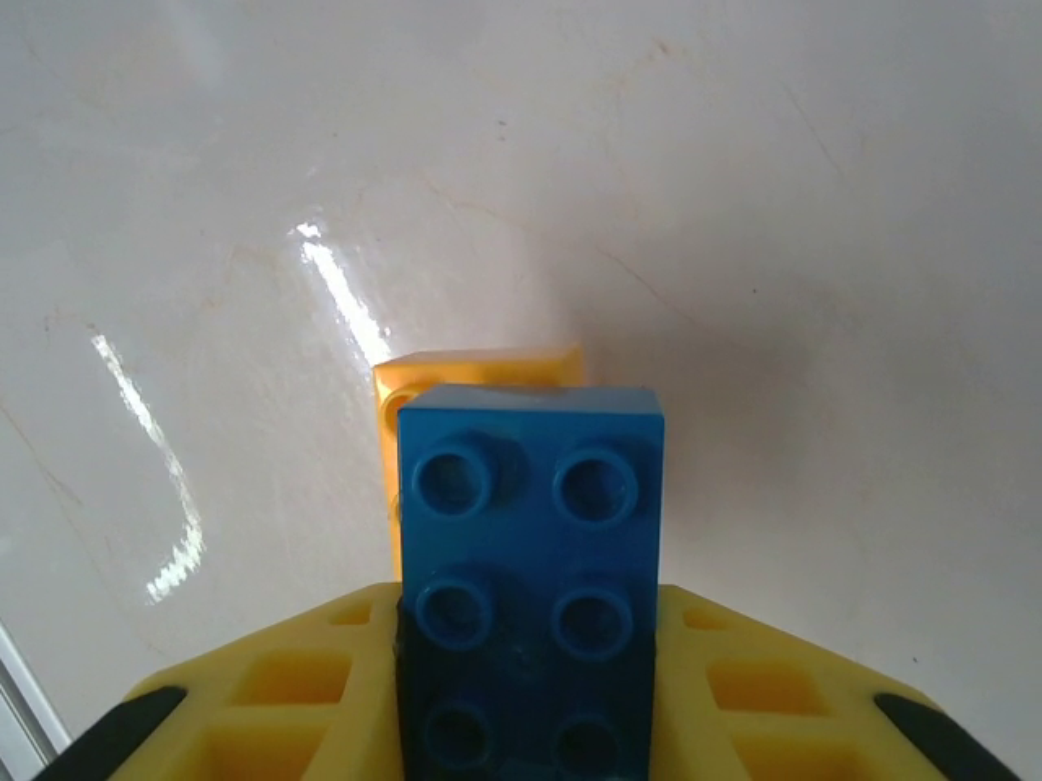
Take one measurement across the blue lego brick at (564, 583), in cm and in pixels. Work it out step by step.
Physical size ~ 2.9 cm
Edges: (403, 582), (657, 584)
Size in the image = sqrt((657 - 403)**2 + (584 - 582)**2) = 254 px
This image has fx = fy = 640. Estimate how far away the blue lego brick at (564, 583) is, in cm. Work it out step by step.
Depth = focal length * physical size / size in the image = 640 * 2.9 / 254 = 7.3 cm
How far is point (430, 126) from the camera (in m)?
0.152
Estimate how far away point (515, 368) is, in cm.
9.7
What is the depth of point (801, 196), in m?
0.134
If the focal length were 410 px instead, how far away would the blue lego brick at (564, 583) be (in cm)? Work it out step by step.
Depth = focal length * physical size / size in the image = 410 * 2.9 / 254 = 4.7 cm
